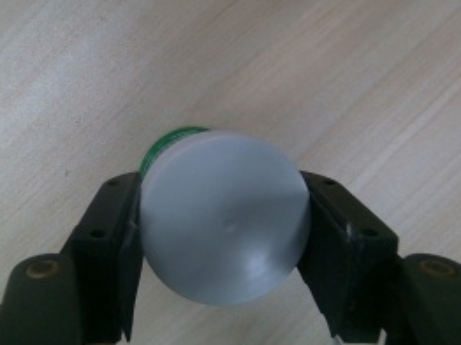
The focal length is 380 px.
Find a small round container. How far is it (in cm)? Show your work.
Location: (219, 219)
Edges: (224, 131), (224, 303)
Size in pixels = 303 - 131 = 172 px
Physical size ≈ 3.9 cm
Depth = focal length × physical size / size in pixels = 380 × 3.9 / 172 = 8.6 cm
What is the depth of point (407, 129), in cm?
14.8
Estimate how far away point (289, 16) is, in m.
0.135
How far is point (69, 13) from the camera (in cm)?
12.5
